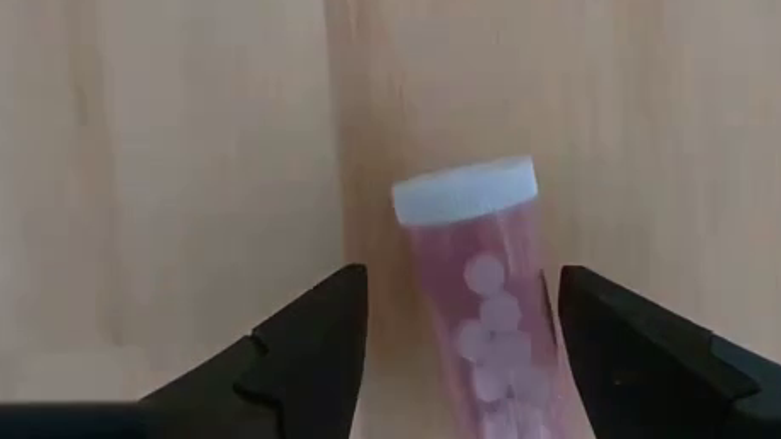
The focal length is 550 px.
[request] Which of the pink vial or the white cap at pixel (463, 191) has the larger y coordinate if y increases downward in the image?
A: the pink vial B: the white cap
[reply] A
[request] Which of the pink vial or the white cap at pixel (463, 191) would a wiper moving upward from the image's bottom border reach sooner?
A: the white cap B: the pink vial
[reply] B
